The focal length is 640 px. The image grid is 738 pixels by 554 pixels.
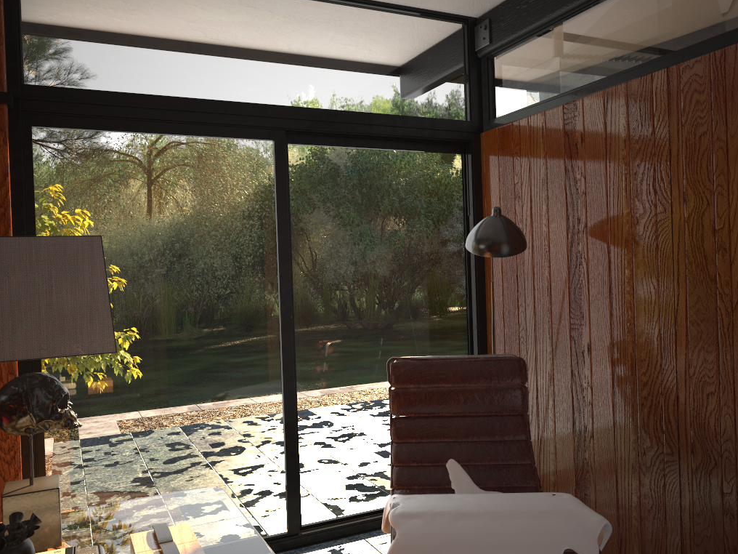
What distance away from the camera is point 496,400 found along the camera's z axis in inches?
105

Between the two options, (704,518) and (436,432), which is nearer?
(704,518)

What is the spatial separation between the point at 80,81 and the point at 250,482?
1.84m

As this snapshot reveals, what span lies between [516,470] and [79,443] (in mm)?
1743

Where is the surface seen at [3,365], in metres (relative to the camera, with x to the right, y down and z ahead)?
(-1.36, 0.33, 2.40)

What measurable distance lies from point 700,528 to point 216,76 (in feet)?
8.61

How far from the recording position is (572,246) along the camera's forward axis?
2834 mm

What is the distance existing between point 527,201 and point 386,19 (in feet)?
3.74

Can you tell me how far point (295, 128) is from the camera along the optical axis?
297 centimetres

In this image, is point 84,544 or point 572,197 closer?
point 84,544

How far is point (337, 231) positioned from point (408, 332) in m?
0.64

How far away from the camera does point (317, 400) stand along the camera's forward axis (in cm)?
307

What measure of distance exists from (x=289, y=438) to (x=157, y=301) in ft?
2.83

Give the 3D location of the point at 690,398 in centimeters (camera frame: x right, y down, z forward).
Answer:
(116, 44, 233)

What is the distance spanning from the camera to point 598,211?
269 centimetres

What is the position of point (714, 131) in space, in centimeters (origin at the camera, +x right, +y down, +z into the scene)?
(118, -50, 220)

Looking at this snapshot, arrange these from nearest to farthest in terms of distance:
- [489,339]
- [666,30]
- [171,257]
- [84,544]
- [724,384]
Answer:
[84,544] → [724,384] → [666,30] → [171,257] → [489,339]

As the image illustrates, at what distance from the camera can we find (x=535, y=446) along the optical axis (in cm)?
310

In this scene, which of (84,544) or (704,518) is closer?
(84,544)

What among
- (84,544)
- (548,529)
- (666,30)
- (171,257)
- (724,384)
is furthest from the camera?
(171,257)

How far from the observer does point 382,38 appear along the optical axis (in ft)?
10.4

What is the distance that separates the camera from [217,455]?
282 centimetres

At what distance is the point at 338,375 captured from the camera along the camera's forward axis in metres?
3.12
